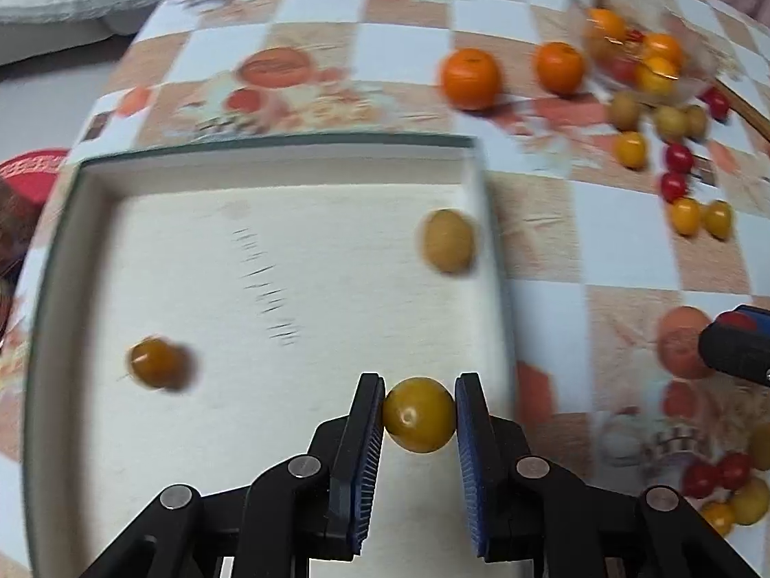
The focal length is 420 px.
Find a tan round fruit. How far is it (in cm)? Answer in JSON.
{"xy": [448, 243], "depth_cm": 17.9}
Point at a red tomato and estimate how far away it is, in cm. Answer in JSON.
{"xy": [734, 467], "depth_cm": 15.7}
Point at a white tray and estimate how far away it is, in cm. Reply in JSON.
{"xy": [162, 243], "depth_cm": 18.7}
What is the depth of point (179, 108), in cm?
22.4
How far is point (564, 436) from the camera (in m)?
0.17
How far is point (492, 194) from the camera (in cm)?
21.9
